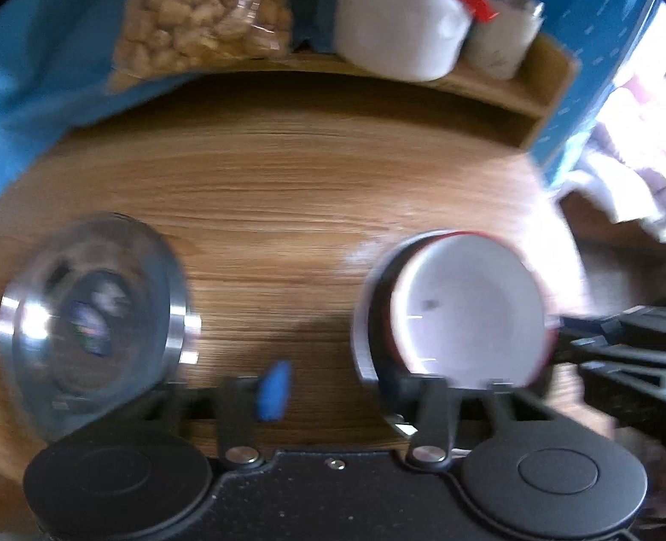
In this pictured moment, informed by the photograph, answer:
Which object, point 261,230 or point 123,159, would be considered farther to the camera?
point 123,159

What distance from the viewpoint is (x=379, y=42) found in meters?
0.200

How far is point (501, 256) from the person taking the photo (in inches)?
5.87

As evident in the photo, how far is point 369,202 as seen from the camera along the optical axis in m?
0.250

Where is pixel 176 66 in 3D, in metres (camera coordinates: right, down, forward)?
(-0.123, -0.164, 0.193)

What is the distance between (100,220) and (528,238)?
350mm

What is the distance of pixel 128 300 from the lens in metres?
0.181

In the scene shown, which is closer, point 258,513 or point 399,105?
point 258,513

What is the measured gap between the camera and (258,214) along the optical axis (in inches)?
9.21

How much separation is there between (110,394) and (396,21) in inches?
12.59

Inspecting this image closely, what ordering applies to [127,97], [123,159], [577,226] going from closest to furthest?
[127,97] < [123,159] < [577,226]

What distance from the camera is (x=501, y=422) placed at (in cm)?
6.5

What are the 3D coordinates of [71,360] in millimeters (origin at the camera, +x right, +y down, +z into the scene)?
(-180, 58, 157)

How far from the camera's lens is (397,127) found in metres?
0.302

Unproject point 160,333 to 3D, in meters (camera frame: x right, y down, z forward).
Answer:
(-0.097, 0.035, 0.159)

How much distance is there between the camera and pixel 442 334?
0.156 metres

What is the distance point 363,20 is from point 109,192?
0.259m

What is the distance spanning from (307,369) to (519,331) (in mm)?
124

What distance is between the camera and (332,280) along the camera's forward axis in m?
0.215

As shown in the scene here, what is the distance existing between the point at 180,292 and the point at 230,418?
0.116 m

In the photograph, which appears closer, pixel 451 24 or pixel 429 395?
pixel 429 395

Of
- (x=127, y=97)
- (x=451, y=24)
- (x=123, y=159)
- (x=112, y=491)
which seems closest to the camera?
(x=112, y=491)

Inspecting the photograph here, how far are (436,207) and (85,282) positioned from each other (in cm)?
28.2
